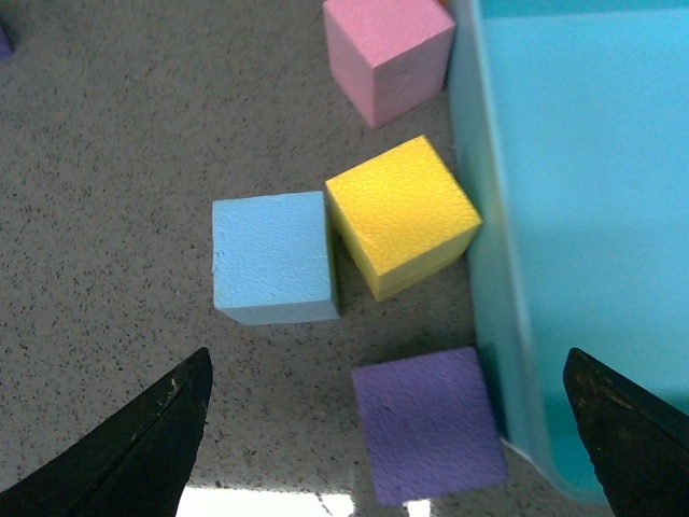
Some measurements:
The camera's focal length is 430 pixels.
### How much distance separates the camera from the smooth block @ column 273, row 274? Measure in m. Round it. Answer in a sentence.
Seen from the camera, the smooth block @ column 273, row 274 lies at a depth of 0.21 metres.

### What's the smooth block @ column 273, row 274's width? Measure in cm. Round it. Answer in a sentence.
A grasp on the smooth block @ column 273, row 274 requires a jaw opening of about 6 centimetres.

